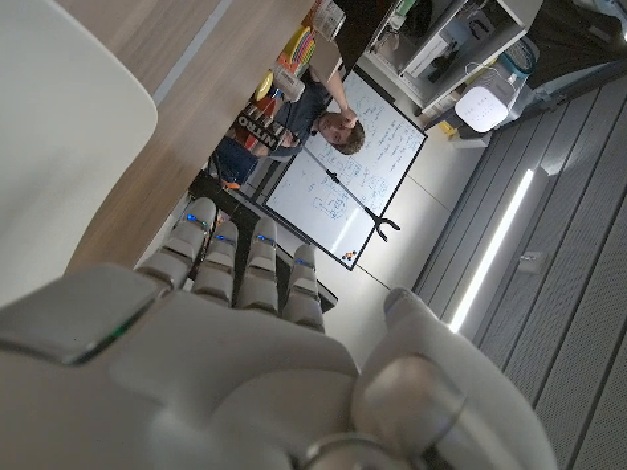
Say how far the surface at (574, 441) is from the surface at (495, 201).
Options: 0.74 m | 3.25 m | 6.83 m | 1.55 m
1.55 m
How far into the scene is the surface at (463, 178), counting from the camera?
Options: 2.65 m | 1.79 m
2.65 m
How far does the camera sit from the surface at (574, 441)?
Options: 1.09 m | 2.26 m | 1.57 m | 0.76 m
1.09 m
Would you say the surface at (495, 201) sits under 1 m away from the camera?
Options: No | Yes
No
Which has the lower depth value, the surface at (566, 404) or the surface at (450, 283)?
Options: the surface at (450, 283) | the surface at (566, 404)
the surface at (566, 404)
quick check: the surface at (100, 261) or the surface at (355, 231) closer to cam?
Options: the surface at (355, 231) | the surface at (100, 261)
the surface at (100, 261)
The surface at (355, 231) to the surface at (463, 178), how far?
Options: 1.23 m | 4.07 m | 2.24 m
1.23 m
